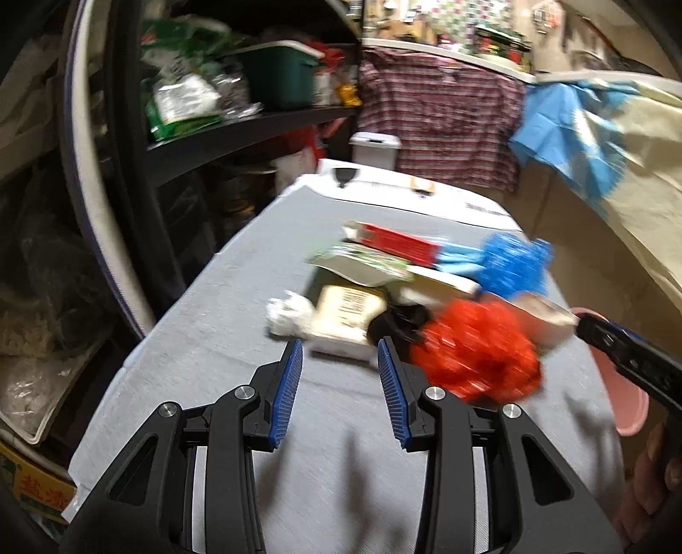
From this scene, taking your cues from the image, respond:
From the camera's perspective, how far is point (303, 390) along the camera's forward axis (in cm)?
17.8

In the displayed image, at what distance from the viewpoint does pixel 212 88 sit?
10.46 inches

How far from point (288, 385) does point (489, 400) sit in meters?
0.17

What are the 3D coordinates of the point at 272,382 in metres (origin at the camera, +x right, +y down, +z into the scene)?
(-0.025, 0.038, 0.087)

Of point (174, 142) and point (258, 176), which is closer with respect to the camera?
point (174, 142)

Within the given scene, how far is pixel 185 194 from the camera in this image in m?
0.42

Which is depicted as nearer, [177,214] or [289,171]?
[177,214]

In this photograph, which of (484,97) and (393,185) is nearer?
(393,185)

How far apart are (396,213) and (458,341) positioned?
1.049ft

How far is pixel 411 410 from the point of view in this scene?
7.0cm

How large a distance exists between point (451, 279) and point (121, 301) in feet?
0.99

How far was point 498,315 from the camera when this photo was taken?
0.15 m

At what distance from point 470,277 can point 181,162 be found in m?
0.34

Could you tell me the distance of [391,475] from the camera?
0.13m

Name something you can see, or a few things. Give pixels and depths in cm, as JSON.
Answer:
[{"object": "white paper wad", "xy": [286, 315], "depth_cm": 20.7}, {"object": "beige box", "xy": [345, 315], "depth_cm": 20.9}, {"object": "orange bag", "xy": [478, 354], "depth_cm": 14.1}]

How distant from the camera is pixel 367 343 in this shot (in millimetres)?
192

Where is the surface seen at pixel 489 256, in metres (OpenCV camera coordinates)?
(0.151, -0.021, 0.239)

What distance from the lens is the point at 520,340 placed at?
14.3 cm
